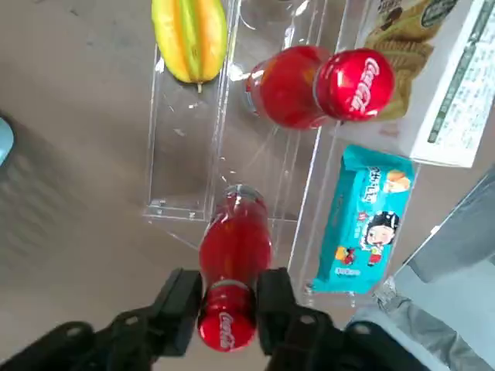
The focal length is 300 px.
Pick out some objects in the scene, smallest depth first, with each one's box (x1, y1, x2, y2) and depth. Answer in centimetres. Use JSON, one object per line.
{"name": "white cookie box", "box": [339, 0, 495, 167], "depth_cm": 13.7}
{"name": "blue snack package", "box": [312, 145, 414, 294], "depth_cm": 21.2}
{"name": "light blue plastic object", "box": [0, 118, 14, 165], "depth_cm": 32.0}
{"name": "clear plastic tray", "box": [145, 0, 370, 310], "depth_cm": 37.2}

